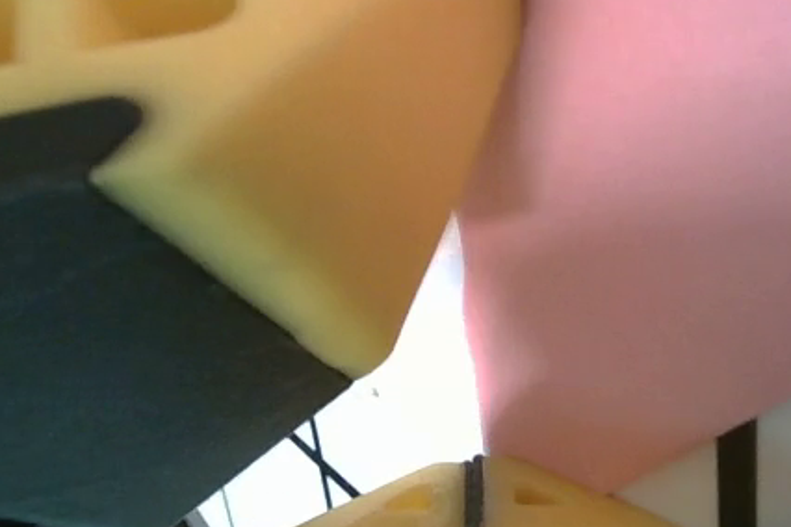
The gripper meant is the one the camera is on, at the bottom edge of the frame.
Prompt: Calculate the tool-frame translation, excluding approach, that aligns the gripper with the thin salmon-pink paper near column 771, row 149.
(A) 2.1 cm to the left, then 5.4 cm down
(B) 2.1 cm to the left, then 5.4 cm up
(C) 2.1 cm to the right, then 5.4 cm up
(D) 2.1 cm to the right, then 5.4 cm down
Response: (C) 2.1 cm to the right, then 5.4 cm up

